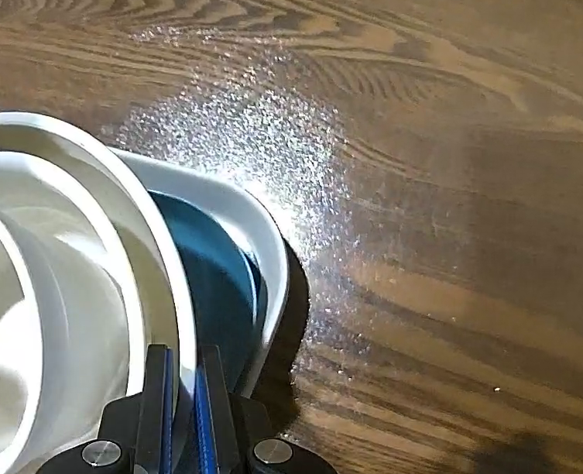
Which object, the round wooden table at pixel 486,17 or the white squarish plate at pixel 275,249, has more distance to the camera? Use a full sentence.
Between the round wooden table at pixel 486,17 and the white squarish plate at pixel 275,249, the more distant from the lens is the round wooden table.
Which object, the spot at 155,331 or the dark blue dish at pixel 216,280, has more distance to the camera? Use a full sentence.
Between the spot at 155,331 and the dark blue dish at pixel 216,280, the more distant from the lens is the dark blue dish at pixel 216,280.
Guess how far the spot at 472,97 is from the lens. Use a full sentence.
Relative to the camera, the spot at 472,97 sits at a depth of 20.8 cm.
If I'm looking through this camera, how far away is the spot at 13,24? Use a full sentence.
The distance from the camera to the spot at 13,24 is 25.4 cm.
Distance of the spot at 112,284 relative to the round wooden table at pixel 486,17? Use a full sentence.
The actual distance between the round wooden table at pixel 486,17 and the spot at 112,284 is close to 22.3 cm.
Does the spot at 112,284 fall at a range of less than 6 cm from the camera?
no
